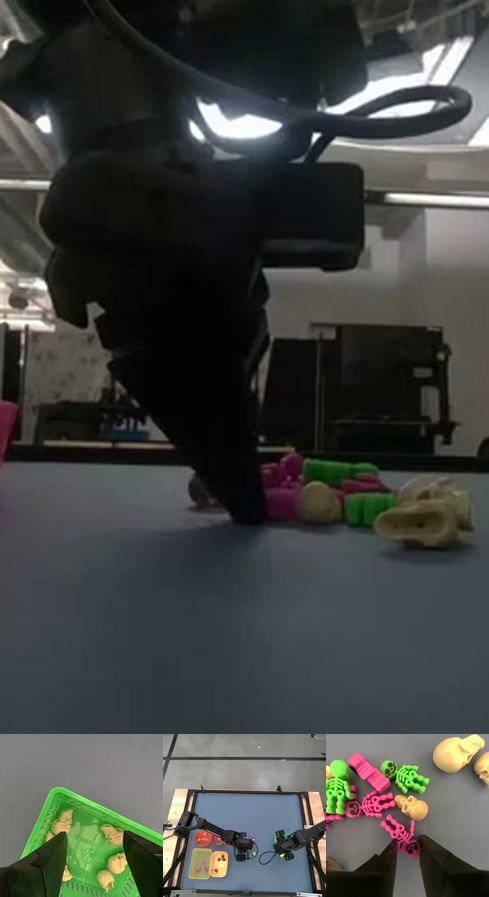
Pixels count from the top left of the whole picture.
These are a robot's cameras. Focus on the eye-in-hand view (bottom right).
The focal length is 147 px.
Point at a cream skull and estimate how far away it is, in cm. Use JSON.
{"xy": [413, 807], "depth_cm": 9.6}
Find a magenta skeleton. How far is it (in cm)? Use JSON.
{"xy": [401, 834], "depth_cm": 10.0}
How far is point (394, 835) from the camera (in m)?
0.101
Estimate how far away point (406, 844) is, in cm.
10.1
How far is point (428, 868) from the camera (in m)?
0.074
